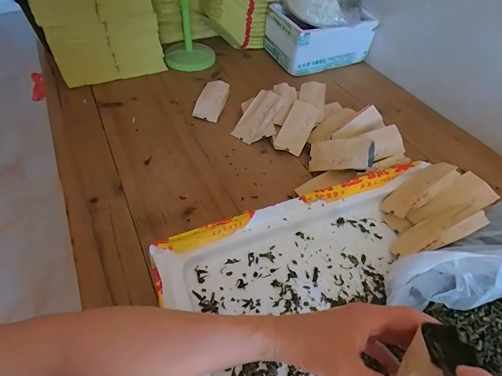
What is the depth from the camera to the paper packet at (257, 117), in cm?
62.0
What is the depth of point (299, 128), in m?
0.60
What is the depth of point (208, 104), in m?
0.67
